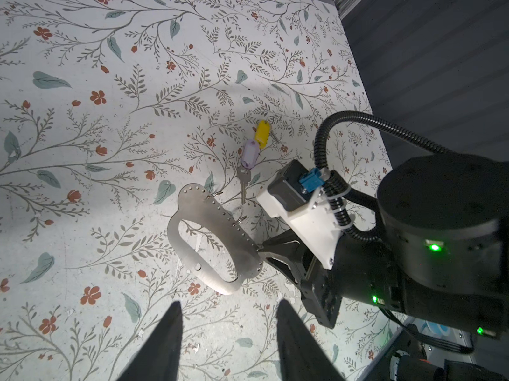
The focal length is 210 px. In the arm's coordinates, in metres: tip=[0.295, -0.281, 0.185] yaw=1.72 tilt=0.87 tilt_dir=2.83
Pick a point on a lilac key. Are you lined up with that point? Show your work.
Lilac key: pixel (251, 151)
Going straight down, the gripper lands at: (157, 278)
Offset right in the image ≈ 0.121 m
Offset up in the image ≈ 0.167 m
Image right, in the arm's axes = (cos(yaw), sin(yaw)) = (cos(1.72), sin(1.72)) = (-0.149, 0.989)
Image up, in the arm's axes = (-sin(yaw), cos(yaw)) = (-0.989, -0.149)
Move = offset right × image right + offset up × image up = 0.121 × (-0.149, 0.989) + 0.167 × (-0.989, -0.149) = (-0.183, 0.095) m
New position = tip + move = (0.295, -0.281) + (-0.183, 0.095) = (0.112, -0.186) m
Distance to move = √((-0.183)² + 0.095²) = 0.206 m
Lined up (within 0.02 m)? 0.206 ≥ 0.02, so no
